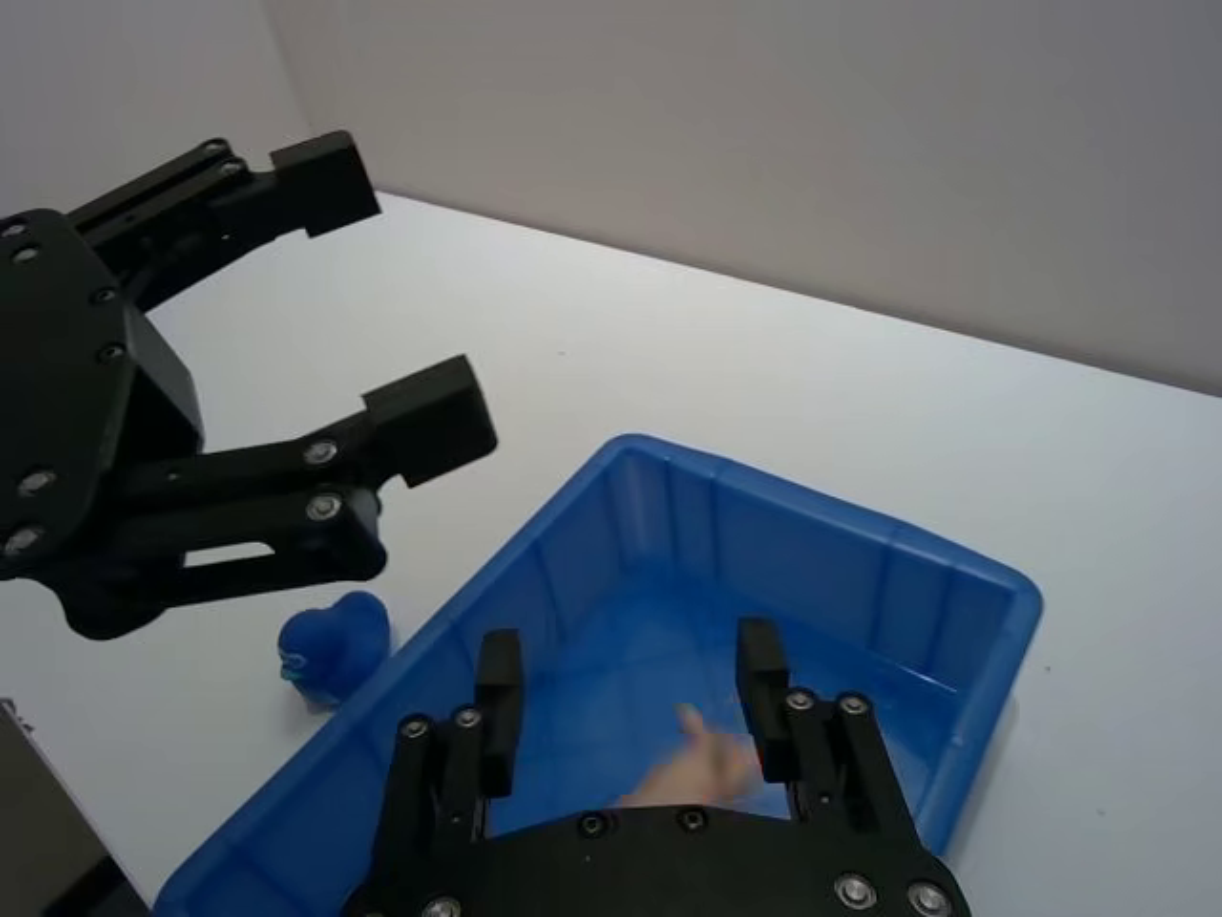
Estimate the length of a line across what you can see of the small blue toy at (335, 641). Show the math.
True span ~ 4.9 cm
Edges: (294, 683), (377, 600)
Span in the image = sqrt((377 - 294)**2 + (683 - 600)**2) = 117 px
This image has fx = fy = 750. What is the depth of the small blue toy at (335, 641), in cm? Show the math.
Distance from the camera = focal length * true span / span in the image = 750 * 4.9 / 117 = 31.4 cm
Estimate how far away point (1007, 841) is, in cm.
25.8
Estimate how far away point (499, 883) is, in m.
0.103
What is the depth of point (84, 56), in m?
0.609
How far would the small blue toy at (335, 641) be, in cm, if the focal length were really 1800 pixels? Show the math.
Distance from the camera = focal length * true span / span in the image = 1800 * 4.9 / 117 = 75.4 cm
